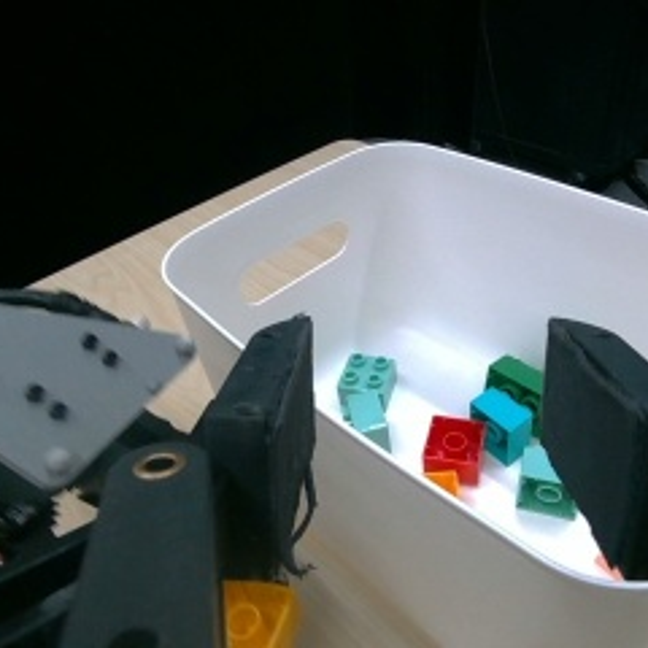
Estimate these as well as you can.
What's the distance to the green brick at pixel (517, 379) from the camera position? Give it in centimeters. roughly 35.3 centimeters
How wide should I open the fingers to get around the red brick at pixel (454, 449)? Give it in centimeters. roughly 3.2 centimeters
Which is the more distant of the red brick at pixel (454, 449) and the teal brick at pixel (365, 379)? the teal brick
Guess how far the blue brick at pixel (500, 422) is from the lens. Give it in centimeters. roughly 33.2 centimeters
